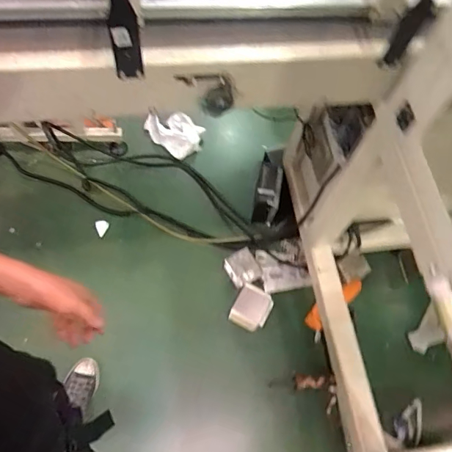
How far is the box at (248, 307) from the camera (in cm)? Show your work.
Edge pixels: (261, 289), (241, 327)
True span ≈ 15.7 cm
Span in the image = sqrt((261 - 241)^2 + (327 - 289)^2) = 43 px
Focal length ≈ 430 px
Distance = focal length * true span / span in the image = 430 * 15.7 / 43 = 157.0 cm
